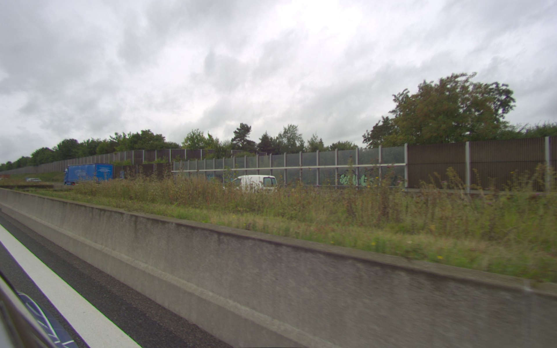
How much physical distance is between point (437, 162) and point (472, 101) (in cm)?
977

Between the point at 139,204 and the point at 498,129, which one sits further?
the point at 498,129

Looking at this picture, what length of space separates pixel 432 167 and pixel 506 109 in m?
24.5

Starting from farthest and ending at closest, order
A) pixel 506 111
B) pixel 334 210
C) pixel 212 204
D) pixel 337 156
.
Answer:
pixel 506 111
pixel 337 156
pixel 212 204
pixel 334 210

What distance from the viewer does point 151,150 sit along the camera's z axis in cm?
7631

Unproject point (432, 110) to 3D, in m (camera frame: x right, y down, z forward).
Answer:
(14.47, -5.54, 26.36)

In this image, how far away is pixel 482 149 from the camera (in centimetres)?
1903

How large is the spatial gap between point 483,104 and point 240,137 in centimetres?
6101

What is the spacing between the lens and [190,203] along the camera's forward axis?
22.2 feet

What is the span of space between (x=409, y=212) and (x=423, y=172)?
19.8 m

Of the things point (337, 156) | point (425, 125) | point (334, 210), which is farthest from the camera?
point (425, 125)

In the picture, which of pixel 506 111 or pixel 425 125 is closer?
pixel 425 125

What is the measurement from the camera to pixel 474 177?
1929 cm

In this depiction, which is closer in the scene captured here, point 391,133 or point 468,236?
point 468,236

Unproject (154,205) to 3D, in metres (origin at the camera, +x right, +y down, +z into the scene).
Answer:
(-3.00, 0.79, 7.27)

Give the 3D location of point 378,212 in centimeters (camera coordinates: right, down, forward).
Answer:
(151, 55, 421)

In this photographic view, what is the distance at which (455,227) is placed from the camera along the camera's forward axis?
3.14 metres

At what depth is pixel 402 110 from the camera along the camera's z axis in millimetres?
34262

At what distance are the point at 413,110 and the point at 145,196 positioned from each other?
3040cm

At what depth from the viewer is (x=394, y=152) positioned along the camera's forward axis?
31900 millimetres

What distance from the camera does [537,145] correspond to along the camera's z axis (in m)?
17.3

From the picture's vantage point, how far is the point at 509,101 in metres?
36.1

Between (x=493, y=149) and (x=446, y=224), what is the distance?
63.5 feet
